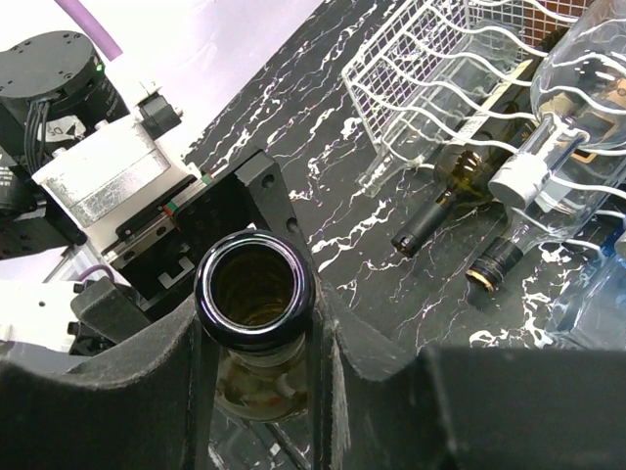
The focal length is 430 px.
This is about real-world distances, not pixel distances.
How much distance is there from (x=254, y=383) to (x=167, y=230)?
100mm

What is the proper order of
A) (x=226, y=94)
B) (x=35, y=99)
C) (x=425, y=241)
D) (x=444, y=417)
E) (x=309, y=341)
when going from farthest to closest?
1. (x=226, y=94)
2. (x=425, y=241)
3. (x=35, y=99)
4. (x=309, y=341)
5. (x=444, y=417)

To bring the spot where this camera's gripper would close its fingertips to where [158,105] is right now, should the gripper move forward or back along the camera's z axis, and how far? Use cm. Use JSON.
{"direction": "forward", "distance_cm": 2.1}

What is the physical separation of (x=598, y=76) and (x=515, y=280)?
7.88 inches

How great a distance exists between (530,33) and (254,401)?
1.743 ft

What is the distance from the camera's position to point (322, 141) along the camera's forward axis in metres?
0.626

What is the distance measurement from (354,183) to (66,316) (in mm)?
376

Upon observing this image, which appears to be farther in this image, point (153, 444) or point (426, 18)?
point (426, 18)

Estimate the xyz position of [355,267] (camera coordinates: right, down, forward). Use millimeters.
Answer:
(50, 39, 509)

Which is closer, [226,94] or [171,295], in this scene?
[171,295]

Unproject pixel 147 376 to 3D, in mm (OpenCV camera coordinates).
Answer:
(-26, 22, 64)

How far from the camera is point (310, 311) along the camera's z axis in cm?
11.3

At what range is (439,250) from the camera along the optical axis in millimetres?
479

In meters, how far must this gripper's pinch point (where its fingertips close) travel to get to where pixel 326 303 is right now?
0.038

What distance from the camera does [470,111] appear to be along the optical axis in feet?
1.743

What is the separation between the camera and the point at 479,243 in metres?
0.466

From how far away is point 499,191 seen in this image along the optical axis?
0.332m

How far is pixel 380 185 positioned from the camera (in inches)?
20.10

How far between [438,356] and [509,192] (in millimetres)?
321

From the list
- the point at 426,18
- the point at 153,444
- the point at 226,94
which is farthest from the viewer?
the point at 226,94

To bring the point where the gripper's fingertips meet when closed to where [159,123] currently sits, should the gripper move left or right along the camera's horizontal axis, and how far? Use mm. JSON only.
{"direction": "left", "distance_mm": 45}

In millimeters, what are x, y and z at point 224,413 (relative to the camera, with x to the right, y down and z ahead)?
(-103, 207, 484)

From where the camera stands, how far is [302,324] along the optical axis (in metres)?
0.116

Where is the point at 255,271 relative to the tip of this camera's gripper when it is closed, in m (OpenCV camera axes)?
(-0.002, -0.008, -0.016)

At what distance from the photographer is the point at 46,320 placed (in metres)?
0.415

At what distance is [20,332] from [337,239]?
36.2cm

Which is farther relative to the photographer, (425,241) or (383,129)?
(383,129)
